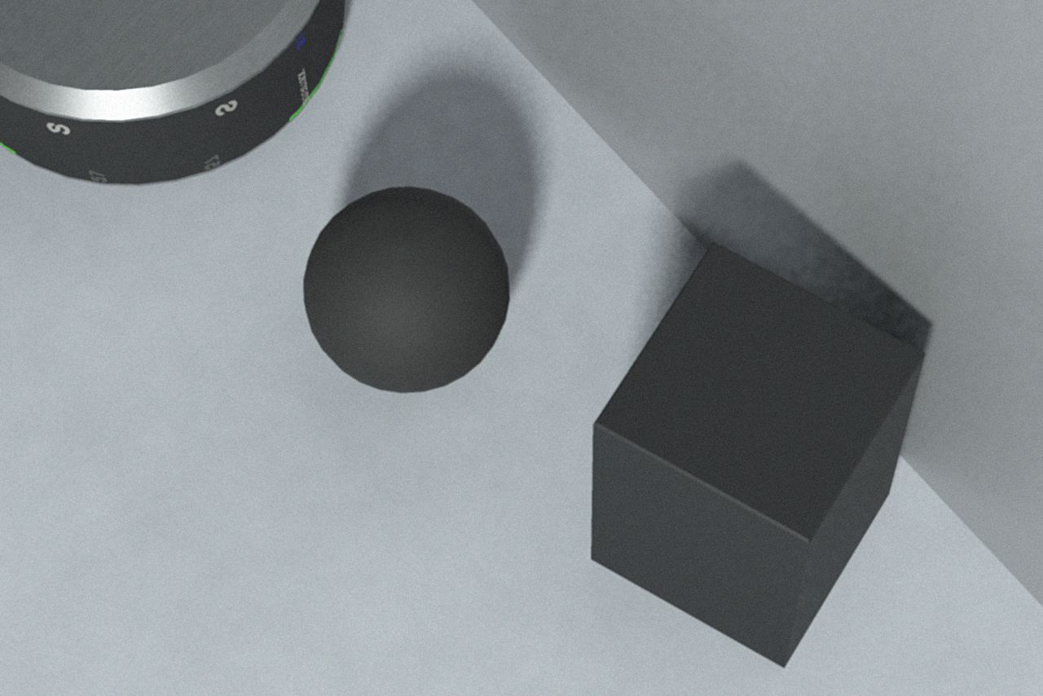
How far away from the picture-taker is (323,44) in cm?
58.4

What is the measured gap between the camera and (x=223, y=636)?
546mm

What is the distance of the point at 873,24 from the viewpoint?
455 millimetres

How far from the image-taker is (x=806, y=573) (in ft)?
1.638

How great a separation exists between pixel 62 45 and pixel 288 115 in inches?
1.96

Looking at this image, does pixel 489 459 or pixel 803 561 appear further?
pixel 489 459

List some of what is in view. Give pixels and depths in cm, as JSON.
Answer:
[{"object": "block", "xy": [749, 451], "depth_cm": 49.0}]

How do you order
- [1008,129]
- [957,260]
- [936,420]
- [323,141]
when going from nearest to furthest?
[1008,129]
[957,260]
[936,420]
[323,141]

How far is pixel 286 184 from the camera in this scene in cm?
58.8

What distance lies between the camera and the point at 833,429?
0.492 m

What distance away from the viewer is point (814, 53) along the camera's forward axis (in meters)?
0.480

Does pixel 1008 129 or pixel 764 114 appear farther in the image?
pixel 764 114

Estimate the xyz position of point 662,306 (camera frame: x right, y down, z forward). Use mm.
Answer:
(28, -8, 574)

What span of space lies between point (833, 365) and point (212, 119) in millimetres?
143

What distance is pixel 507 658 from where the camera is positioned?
543 mm

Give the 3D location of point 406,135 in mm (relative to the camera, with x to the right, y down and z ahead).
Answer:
(-24, -44, 592)

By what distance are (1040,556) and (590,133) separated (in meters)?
0.131

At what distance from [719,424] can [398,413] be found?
3.66 inches
